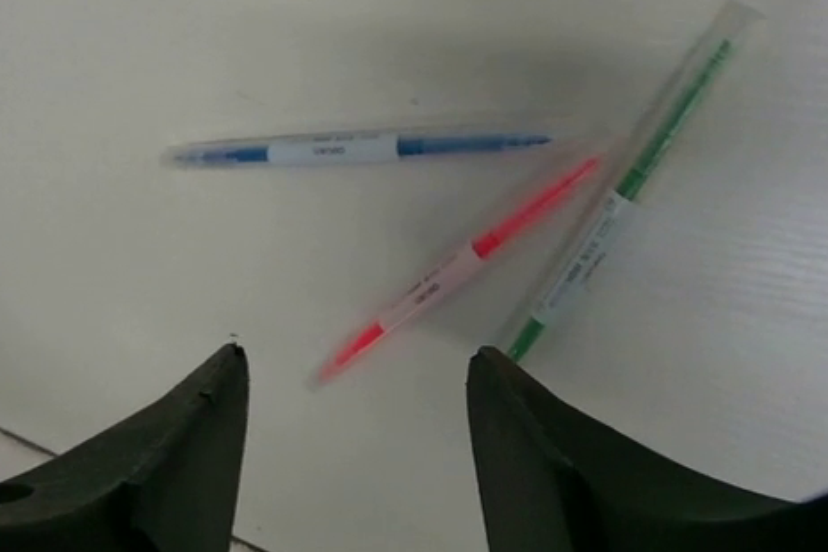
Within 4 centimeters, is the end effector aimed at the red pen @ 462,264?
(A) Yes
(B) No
B

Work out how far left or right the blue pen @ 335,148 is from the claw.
Left by 0.8 centimeters

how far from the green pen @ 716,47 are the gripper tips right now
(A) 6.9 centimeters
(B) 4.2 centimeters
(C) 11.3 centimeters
C

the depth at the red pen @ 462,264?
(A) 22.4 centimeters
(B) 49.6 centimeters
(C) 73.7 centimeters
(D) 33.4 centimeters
A

